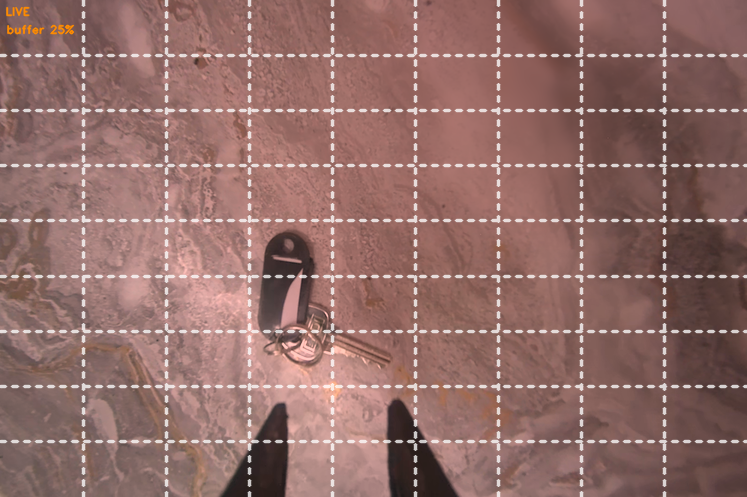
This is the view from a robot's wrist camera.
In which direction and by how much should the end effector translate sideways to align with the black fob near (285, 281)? Roughly 2.3 cm left for the black fob near (285, 281).
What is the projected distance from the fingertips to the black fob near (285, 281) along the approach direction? The black fob near (285, 281): 6.6 cm.
